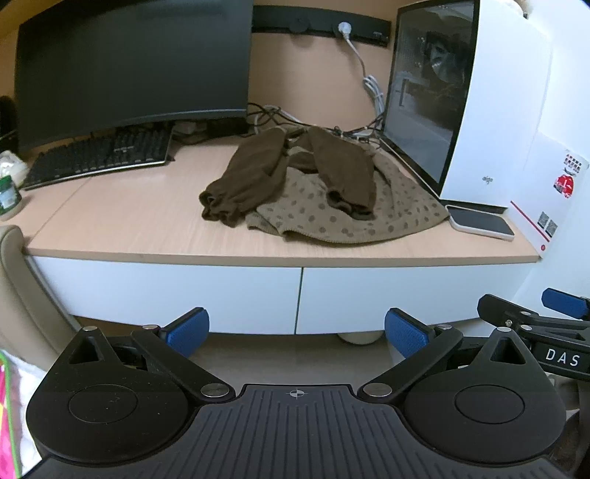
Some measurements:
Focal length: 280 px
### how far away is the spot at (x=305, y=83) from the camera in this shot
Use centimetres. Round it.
The spot at (x=305, y=83) sits about 69cm away.

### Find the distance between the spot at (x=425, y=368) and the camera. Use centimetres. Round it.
Roughly 7cm from the viewpoint.

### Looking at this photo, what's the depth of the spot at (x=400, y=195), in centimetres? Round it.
That's 44cm.

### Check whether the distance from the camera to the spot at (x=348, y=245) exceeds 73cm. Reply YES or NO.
NO

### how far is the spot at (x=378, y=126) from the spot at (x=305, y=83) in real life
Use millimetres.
Approximately 249mm.

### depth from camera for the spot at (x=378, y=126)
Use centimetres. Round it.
It's 74cm away.

